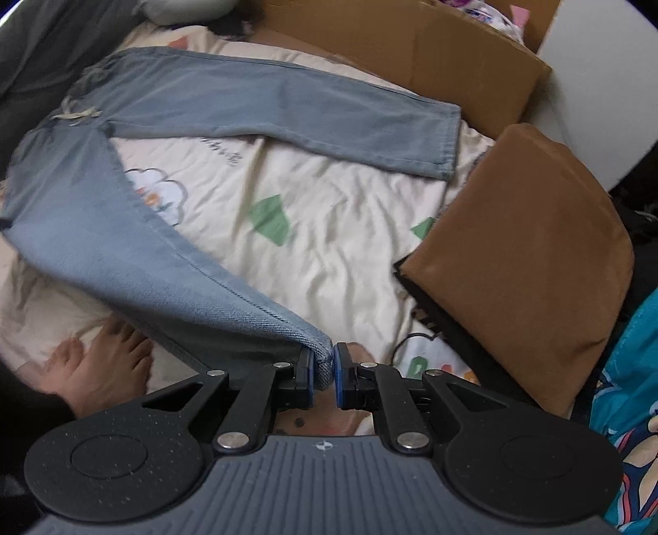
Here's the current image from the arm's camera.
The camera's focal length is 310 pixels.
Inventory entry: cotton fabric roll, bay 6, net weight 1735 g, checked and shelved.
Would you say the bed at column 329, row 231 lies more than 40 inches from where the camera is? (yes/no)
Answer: No.
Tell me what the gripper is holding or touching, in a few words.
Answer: The leg end of blue jeans
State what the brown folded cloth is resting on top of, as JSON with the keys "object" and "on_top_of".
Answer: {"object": "brown folded cloth", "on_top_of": "black folded cloth"}
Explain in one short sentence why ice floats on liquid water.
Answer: Ice floats because it is less dense than liquid water.
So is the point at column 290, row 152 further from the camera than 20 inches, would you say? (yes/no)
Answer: No.
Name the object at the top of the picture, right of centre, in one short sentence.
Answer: It is an open cardboard box.
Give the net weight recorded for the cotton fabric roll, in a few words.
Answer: 1735 g
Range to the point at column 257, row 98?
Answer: 19.0 inches.
